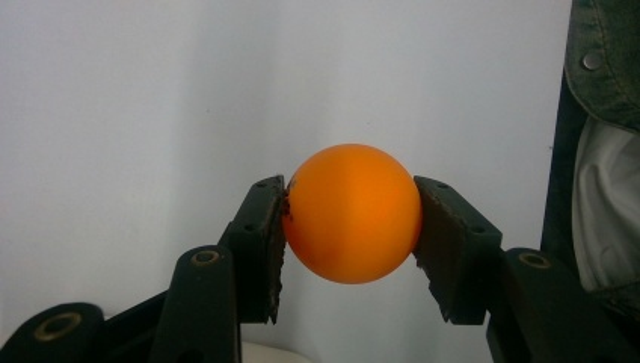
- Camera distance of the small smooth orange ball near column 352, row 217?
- 0.073 metres
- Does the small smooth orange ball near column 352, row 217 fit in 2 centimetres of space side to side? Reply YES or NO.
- NO
